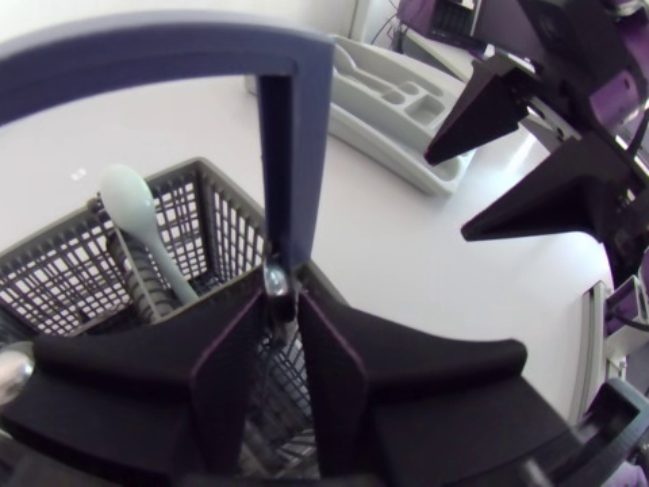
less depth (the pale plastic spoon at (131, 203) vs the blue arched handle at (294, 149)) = The blue arched handle
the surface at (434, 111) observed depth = 45.7 cm
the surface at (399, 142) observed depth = 40.0 cm
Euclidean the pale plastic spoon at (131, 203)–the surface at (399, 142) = 36.2 cm
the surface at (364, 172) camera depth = 35.6 cm
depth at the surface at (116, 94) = 37.5 cm
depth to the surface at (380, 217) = 31.7 cm
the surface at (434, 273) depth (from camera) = 28.8 cm
